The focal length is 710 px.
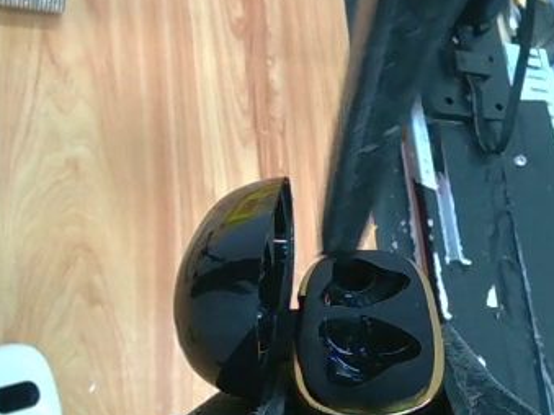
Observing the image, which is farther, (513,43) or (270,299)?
(513,43)

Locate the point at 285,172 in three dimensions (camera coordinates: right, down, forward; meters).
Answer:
(0.006, -0.021, 0.430)

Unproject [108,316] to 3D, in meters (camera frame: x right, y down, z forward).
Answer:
(-0.083, 0.055, 0.368)

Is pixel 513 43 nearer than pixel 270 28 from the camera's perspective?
No

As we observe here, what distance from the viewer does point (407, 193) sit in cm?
46.1

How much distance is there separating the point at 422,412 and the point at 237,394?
26 mm

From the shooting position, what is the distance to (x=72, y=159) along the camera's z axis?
0.398 meters

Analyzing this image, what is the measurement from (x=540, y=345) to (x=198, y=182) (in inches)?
9.14

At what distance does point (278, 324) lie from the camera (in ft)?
0.345

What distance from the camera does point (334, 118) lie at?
0.456 m

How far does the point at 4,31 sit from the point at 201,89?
0.109 m

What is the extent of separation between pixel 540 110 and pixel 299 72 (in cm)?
18.3

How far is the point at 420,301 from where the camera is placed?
0.113 m

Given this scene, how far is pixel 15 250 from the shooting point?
1.213ft

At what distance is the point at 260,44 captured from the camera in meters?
0.463

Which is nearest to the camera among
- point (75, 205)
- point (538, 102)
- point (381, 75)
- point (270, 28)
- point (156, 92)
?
point (381, 75)

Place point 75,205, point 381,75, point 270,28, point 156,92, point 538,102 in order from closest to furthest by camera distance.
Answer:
point 381,75
point 75,205
point 156,92
point 270,28
point 538,102

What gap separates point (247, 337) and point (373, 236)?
34.2cm

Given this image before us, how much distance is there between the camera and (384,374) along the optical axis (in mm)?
98

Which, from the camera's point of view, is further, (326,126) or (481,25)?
(481,25)

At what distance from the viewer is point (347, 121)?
0.316 feet

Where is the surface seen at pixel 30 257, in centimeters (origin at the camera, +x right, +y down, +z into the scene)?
(-12.1, 2.6, 37.0)
